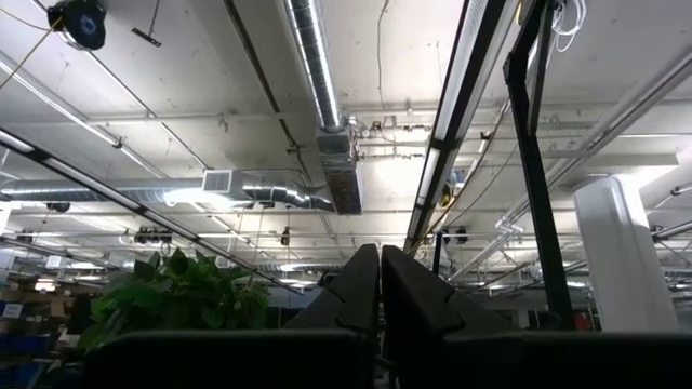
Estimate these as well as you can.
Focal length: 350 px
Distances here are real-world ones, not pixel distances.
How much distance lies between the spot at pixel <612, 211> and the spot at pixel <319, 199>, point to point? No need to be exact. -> 2.9 m.
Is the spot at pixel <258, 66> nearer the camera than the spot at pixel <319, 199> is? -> Yes.
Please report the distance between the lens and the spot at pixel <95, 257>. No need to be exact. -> 5.2 m.
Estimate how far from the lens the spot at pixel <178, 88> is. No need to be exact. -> 2.7 m.
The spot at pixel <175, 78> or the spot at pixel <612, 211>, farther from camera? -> The spot at pixel <612, 211>.
